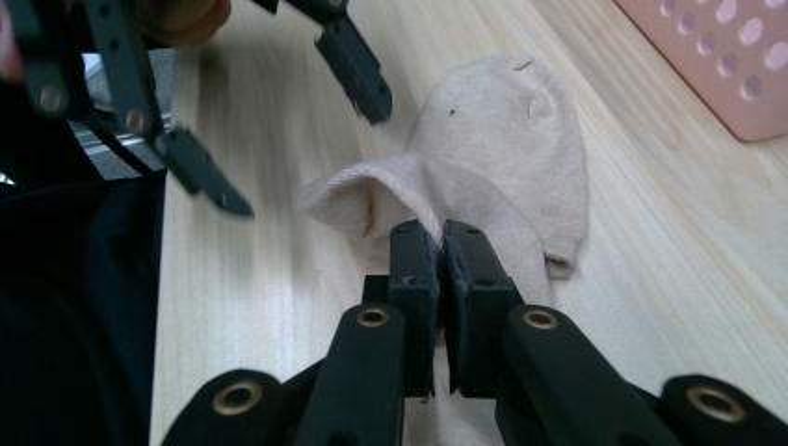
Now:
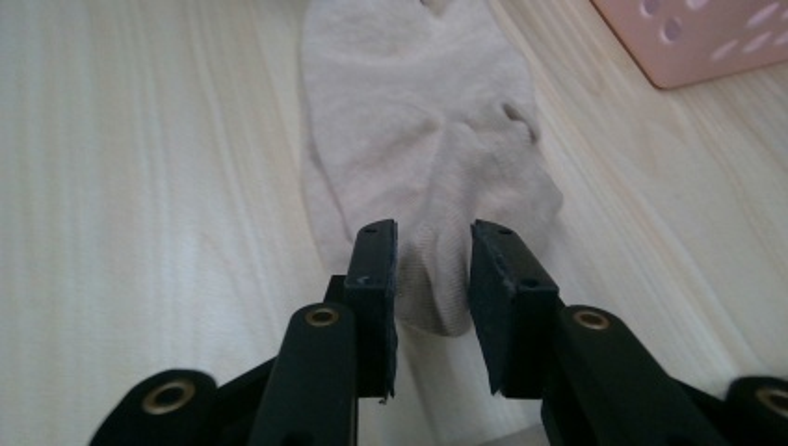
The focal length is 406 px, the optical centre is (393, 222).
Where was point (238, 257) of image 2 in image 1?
[348, 291]
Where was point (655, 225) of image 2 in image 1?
[742, 276]
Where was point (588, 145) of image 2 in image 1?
[667, 197]
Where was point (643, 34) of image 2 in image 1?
[723, 91]
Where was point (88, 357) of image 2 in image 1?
[231, 367]
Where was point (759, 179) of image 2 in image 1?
out of view
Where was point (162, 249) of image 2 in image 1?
[288, 282]
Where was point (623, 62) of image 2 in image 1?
[703, 117]
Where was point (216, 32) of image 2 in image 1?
[330, 104]
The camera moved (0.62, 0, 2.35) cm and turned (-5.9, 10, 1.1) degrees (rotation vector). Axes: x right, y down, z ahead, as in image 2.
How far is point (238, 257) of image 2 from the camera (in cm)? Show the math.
In image 1: (348, 291)
Lens distortion: small
Without the rotation = (348, 291) rotated by (5.9, -10, -1.1) degrees = (276, 252)
Shift in x = 276 - 238 = 38 px
Pixels from centre = 276 - 393 = -117 px
Depth = (focal length × move right - pixels from centre × move ahead) / shift = (406 × 0.62 - (-117) × 2.35) / 38 = (251.72 - (-274.95)) / 38 = 526.67 / 38 = 13.9 cm
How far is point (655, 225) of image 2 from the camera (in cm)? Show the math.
In image 1: (742, 276)
Lens distortion: small
Without the rotation = (742, 276) rotated by (5.9, -10, -1.1) degrees = (633, 225)
Shift in x = 633 - 655 = -22 px
Pixels from centre = 633 - 393 = 240 px
Depth = (focal length × move right - pixels from centre × move ahead) / shift = (406 × 0.62 - 240 × 2.35) / (-22) = (251.72 - 564) / (-22) = -312.28 / (-22) = 14.2 cm
